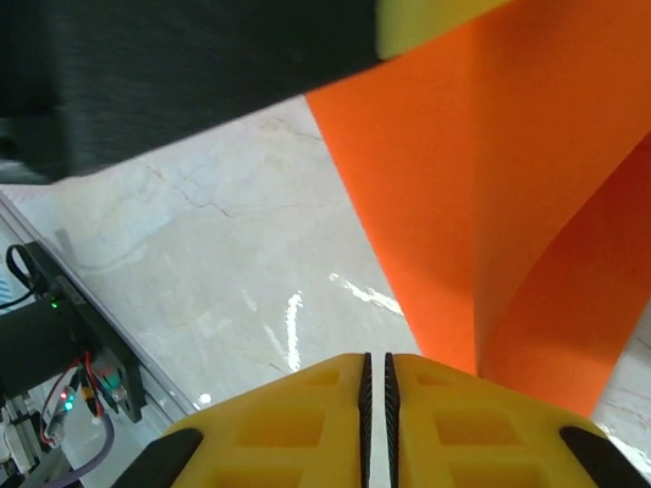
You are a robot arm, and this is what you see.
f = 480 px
Operator: Tell me whether the hand should shift up or down, as the wrist camera sees it, to point at the orange sheet located at <516, 159>.
Robot: Should be up.
Operator: Which way should I jog the tool to line it up with the orange sheet located at <516, 159>, left or right?
Robot: Confirmed: right.
Operator: How far ahead along the tool axis is the orange sheet located at <516, 159> from the TCP?
Robot: 9mm along the approach axis.
